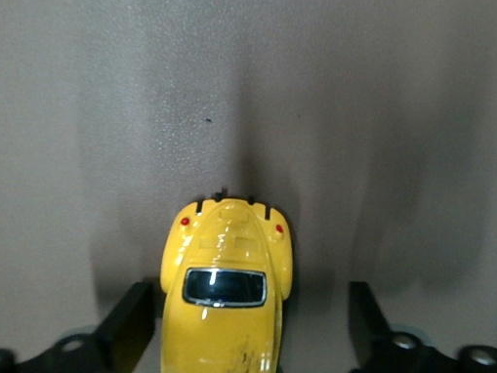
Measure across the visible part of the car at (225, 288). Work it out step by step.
Actual size ≈ 4.3 cm
Edges: (162, 288), (290, 288)
Size in the image = 290 - 162 = 128 px
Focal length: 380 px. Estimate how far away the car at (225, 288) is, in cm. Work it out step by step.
Depth = focal length × actual size / size in the image = 380 × 4.3 / 128 = 12.8 cm
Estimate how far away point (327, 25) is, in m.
0.126
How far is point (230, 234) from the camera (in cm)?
12.4
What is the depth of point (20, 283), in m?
0.141
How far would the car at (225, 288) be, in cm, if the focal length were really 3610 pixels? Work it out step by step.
Depth = focal length × actual size / size in the image = 3610 × 4.3 / 128 = 121.3 cm
